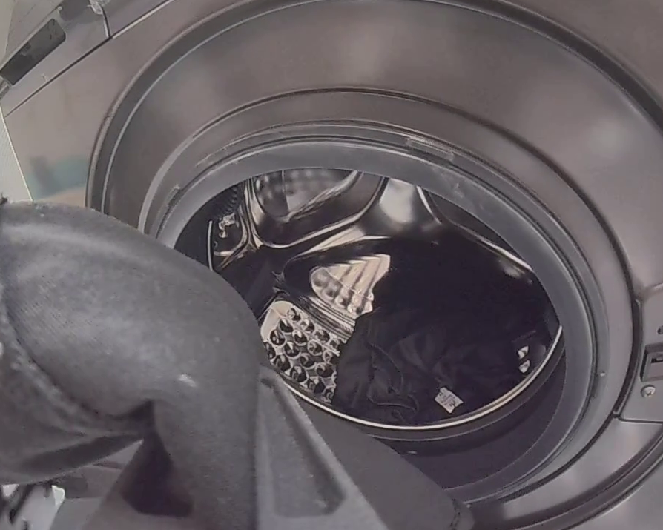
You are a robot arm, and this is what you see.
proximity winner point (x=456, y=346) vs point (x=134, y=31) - point (x=134, y=31)
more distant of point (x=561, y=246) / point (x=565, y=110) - point (x=561, y=246)
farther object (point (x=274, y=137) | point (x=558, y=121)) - point (x=274, y=137)
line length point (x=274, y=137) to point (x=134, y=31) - 11.2cm
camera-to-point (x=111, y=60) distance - 19.7cm
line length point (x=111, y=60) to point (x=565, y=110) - 25.8cm
